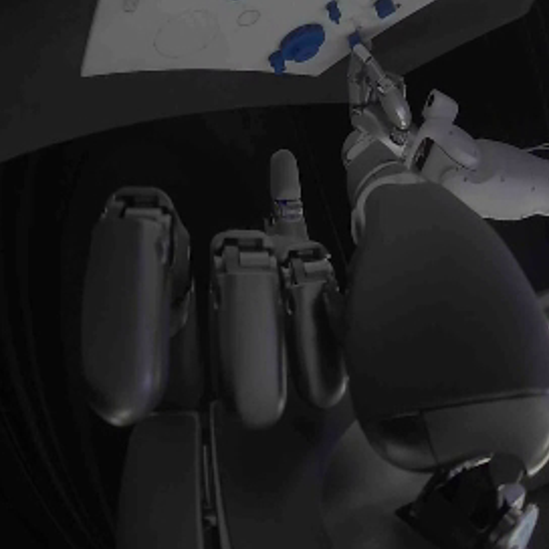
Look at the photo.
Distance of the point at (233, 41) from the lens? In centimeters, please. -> 25.7 cm
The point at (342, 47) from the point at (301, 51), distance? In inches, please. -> 4.6 in
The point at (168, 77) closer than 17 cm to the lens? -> No
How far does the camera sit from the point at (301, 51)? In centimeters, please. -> 29.7 cm
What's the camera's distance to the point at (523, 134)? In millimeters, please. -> 786 mm
